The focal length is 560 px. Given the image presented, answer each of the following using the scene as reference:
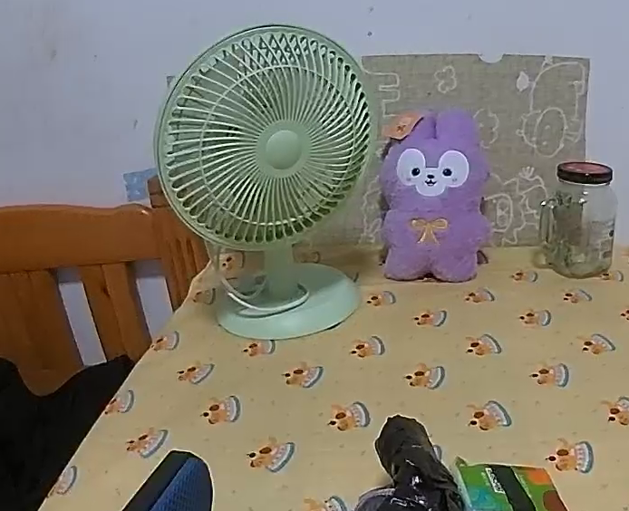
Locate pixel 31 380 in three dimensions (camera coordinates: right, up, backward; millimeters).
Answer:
(-564, -225, -972)

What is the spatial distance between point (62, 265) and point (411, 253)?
575mm

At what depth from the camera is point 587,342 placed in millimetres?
516

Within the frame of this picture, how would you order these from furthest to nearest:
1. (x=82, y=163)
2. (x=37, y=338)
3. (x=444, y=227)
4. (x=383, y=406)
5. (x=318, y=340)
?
(x=37, y=338) → (x=82, y=163) → (x=444, y=227) → (x=318, y=340) → (x=383, y=406)

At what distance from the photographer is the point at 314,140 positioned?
509mm

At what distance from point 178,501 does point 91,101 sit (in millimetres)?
823

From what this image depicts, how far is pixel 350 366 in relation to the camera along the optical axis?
1.755ft

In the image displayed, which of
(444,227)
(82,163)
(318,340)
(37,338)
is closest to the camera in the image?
(318,340)

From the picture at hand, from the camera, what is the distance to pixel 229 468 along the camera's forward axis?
0.41m

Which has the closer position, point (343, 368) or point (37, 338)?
point (343, 368)

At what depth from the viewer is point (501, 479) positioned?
0.31 meters

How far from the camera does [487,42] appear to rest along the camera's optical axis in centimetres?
68.9

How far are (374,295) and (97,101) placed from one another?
519mm

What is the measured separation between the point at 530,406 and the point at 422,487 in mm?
200

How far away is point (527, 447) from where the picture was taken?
0.39m

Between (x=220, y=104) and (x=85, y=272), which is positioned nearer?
(x=220, y=104)

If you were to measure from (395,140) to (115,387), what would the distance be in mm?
607

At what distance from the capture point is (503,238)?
0.78 metres

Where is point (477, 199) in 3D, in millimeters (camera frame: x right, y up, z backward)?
(203, 72, -681)

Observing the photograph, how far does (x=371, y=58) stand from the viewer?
723 mm

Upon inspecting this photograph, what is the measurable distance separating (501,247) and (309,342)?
0.35 meters

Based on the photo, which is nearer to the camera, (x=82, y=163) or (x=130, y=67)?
(x=130, y=67)

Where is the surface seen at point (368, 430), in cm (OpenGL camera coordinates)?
(4.1, -14.3, -44.0)
